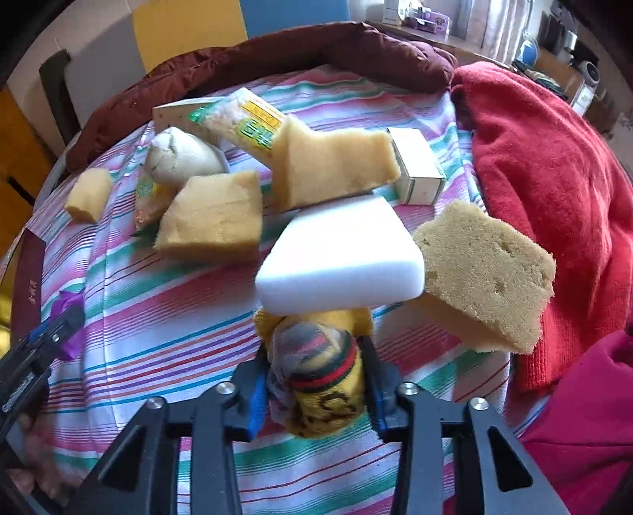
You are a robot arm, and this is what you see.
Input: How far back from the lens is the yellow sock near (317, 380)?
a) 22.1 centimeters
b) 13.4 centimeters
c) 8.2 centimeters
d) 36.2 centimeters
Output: c)
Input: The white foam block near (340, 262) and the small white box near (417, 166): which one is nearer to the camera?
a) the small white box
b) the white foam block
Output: b)
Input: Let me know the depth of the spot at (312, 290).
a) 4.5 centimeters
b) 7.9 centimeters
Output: b)
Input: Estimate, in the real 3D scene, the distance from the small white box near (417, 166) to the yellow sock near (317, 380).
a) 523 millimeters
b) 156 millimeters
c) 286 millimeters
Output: b)
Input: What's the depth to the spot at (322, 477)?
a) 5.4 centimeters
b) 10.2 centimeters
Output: b)
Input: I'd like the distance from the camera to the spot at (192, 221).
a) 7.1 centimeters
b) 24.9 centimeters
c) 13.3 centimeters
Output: c)
